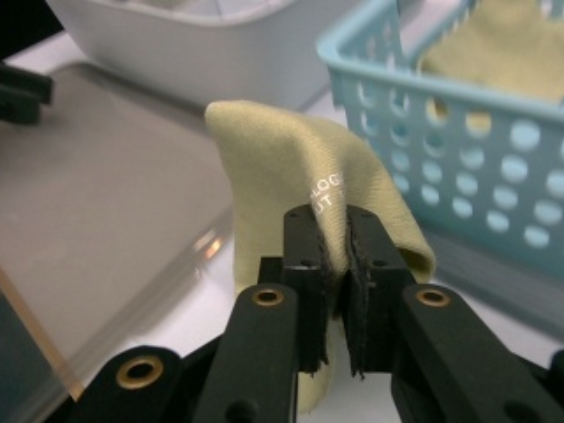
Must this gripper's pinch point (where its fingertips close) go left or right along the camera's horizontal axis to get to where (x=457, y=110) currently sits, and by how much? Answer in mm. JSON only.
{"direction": "right", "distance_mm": 47}

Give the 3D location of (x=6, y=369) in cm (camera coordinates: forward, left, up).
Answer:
(18.6, 13.1, -7.5)

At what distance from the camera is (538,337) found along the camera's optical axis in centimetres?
14.4

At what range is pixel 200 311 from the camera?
18.4 centimetres

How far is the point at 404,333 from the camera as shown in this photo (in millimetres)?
67

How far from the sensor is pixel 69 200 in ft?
0.857

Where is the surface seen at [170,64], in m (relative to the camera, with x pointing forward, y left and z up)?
(0.279, 0.081, 0.106)

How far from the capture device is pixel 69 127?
32.5cm

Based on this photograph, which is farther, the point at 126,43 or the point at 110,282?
the point at 126,43

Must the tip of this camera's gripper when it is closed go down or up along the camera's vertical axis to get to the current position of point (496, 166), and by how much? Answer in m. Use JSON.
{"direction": "up", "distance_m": 0.023}

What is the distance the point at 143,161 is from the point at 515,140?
230 millimetres

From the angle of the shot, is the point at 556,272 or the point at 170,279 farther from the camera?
the point at 170,279

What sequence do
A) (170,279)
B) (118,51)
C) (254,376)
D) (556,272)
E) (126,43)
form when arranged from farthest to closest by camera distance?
(118,51) → (126,43) → (170,279) → (556,272) → (254,376)

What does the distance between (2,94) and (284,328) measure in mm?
300

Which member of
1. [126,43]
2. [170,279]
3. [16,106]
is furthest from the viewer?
[126,43]

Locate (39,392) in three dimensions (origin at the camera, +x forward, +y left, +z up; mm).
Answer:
(174, 108, -81)

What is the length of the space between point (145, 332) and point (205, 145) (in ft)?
0.445

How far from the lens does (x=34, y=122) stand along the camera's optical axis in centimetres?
28.6

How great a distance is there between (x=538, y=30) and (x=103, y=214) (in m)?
0.290

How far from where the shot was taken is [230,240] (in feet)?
0.683

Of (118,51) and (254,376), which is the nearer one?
(254,376)

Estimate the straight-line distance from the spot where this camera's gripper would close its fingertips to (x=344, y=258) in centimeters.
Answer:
2.2

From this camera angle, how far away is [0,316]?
208 mm

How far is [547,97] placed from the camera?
216 mm

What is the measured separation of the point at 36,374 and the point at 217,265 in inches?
3.77

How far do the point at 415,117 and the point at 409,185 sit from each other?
40 mm

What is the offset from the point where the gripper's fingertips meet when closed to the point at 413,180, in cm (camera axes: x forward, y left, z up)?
(6.0, -4.7, 2.1)
